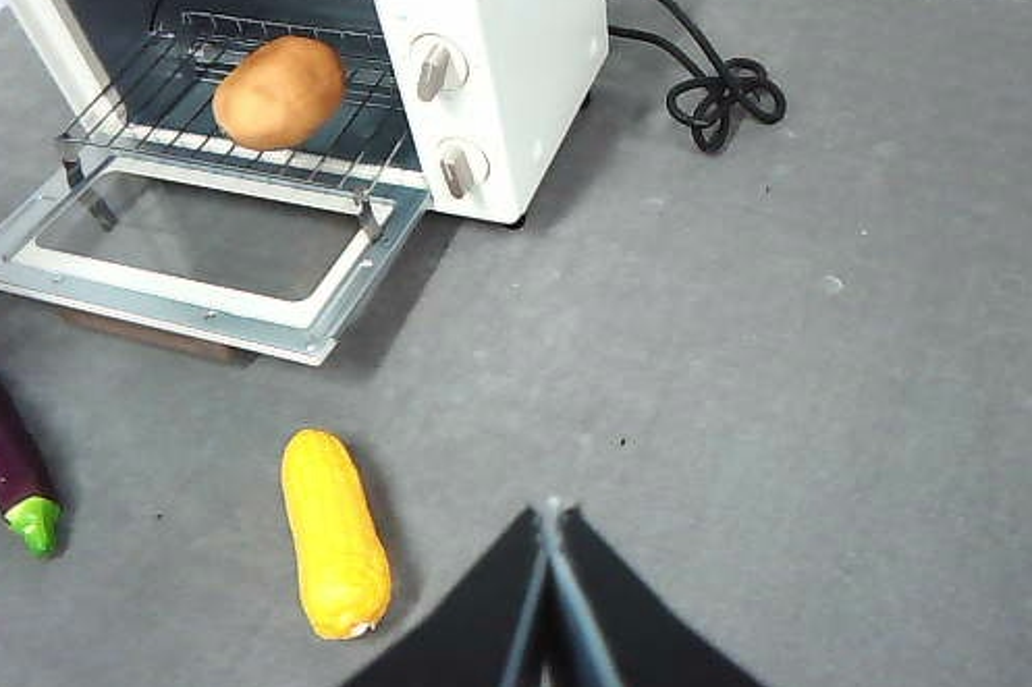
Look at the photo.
What is the position of the bright yellow corn cob expressed in the camera frame? Axes: x right, y down, z forward. Answer in mm.
(-110, 115, 484)
Along the camera axes (x right, y down, z forward), how far is the potato from the camera in each direction? Give signed values in mm.
(-171, -161, 586)
